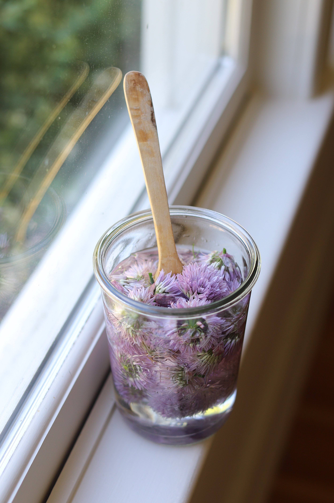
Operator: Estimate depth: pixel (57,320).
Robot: Depth: 0.448 metres.
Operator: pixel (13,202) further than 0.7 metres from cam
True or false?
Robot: false
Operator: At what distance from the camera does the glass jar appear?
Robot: The camera is 0.369 metres from the glass jar.
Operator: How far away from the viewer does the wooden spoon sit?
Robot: Roughly 0.391 metres from the viewpoint.
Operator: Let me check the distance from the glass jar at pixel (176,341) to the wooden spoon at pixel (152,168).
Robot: Estimated: 0.102 metres.
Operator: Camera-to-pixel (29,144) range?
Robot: Roughly 0.399 metres.
